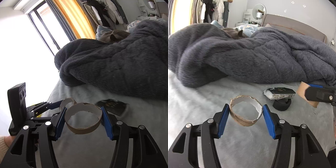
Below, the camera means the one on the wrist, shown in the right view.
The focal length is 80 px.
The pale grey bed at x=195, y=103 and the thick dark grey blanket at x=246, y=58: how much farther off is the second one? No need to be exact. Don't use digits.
five centimetres
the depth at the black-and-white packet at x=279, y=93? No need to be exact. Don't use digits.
seventeen centimetres
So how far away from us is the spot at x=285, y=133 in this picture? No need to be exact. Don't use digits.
six centimetres
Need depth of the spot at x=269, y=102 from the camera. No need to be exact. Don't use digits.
nineteen centimetres
